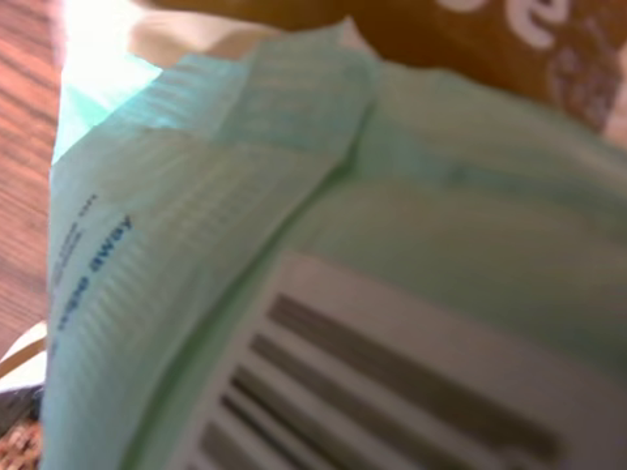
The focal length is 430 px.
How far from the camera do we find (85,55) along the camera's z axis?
10.7cm

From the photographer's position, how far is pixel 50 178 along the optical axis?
0.380 feet

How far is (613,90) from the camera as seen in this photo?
10.1 cm

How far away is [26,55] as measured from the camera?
0.108m

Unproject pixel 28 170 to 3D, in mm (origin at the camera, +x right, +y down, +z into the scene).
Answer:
(-88, -20, 124)

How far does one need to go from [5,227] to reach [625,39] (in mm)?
178

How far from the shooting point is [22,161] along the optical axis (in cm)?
12.3

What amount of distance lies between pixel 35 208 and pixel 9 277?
34 mm

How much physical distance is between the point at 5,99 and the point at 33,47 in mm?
19

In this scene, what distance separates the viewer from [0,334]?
156mm

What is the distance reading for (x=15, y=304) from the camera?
0.149 metres

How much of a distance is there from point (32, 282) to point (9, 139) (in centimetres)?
5.2

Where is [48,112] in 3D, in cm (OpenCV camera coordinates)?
(-7.5, -3.5, 11.5)

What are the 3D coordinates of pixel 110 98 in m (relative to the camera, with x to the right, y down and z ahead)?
(-0.055, -0.037, 0.111)

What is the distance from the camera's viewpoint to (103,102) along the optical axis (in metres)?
0.111

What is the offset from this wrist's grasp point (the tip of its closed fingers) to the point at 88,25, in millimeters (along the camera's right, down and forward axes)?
(-50, -88, 9)

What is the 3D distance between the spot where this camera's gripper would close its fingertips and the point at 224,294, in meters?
0.039

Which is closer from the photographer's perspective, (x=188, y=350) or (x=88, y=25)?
(x=188, y=350)

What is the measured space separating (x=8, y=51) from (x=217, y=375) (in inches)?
4.31

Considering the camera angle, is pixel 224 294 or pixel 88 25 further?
pixel 88 25

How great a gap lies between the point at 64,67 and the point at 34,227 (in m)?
0.055

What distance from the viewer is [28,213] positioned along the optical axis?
0.130m
